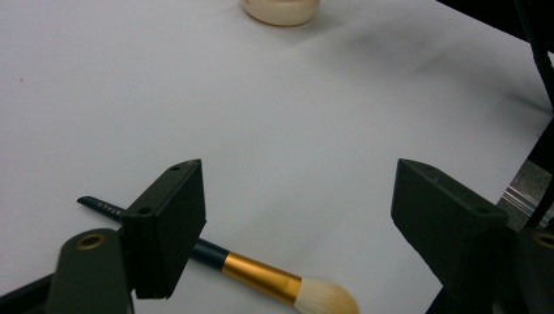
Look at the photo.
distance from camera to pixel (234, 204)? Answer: Roughly 19.6cm from the viewpoint.
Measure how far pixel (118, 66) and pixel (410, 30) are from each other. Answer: My estimate is 37.2cm.
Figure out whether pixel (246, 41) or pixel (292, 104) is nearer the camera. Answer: Looks like pixel (292, 104).
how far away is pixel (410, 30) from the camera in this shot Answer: It's about 39.3cm away.
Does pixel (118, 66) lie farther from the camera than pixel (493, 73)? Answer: Nope.
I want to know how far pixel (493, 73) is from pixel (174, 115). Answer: 38.4cm or so.
